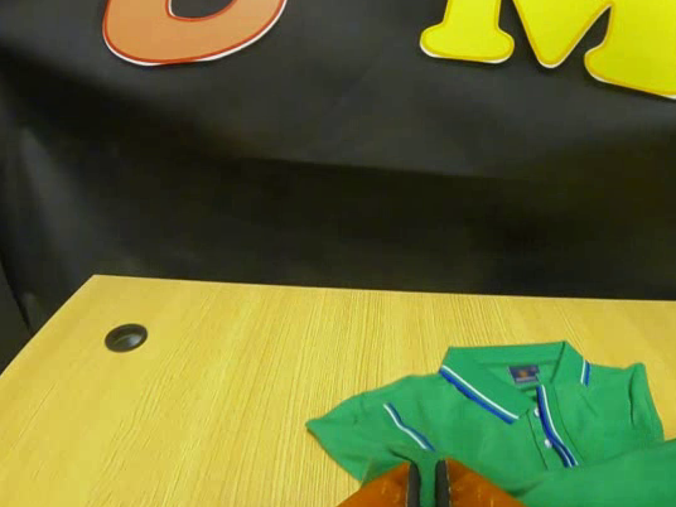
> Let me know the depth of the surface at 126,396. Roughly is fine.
The surface at 126,396 appears at a camera distance of 0.33 metres.
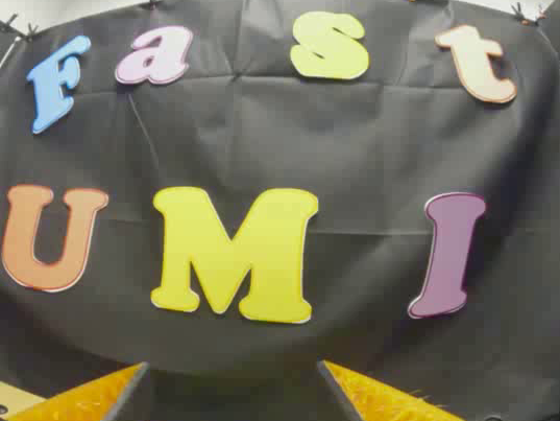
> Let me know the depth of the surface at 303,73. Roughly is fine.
The surface at 303,73 appears at a camera distance of 0.77 metres.
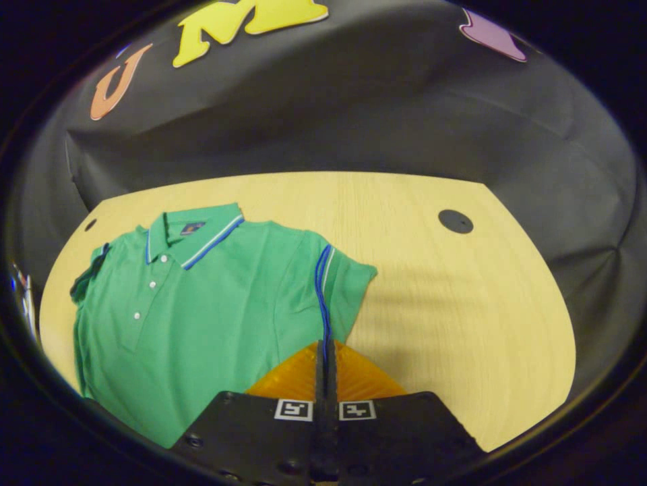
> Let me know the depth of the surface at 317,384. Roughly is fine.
The surface at 317,384 appears at a camera distance of 0.08 metres.
